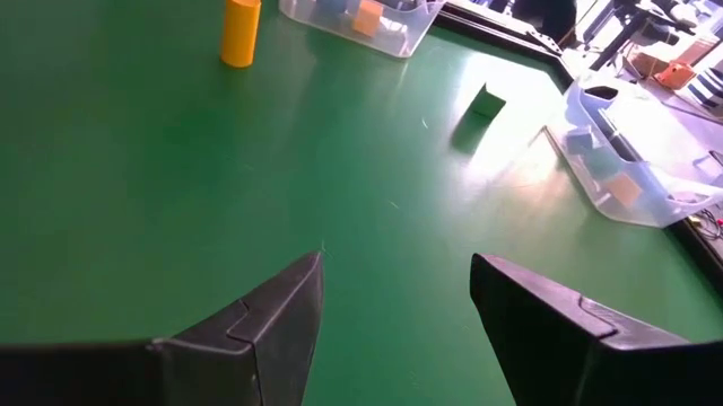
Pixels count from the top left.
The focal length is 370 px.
If you extend the line from the yellow block seen at (x=369, y=23) through the yellow cylinder seen at (x=240, y=28) beyond the yellow cylinder seen at (x=240, y=28), does it keep heading left or right horizontally?
[1] left
[2] right
Answer: [1] left
Turn this picture upside down. Is the yellow cylinder seen at (x=240, y=28) then on the left or right of the yellow block seen at (x=369, y=23)?
[1] right
[2] left
Answer: [1] right
